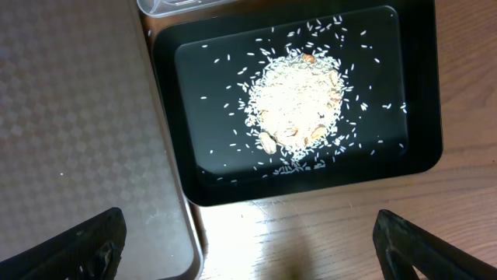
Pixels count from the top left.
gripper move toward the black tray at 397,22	162 mm to the right, 74 mm up and 226 mm forward
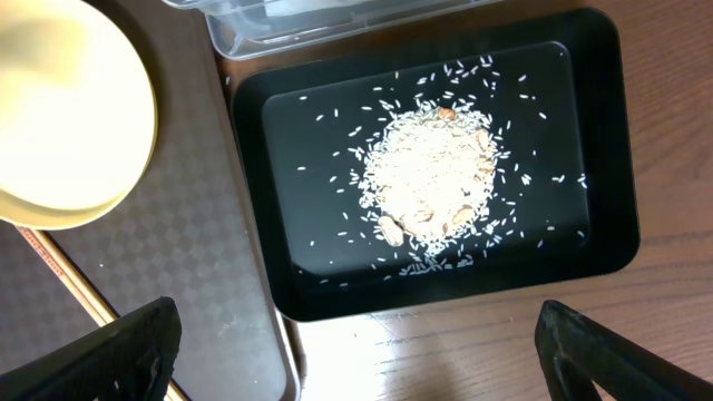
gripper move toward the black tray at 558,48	158 mm to the right, 62 mm up and 231 mm forward
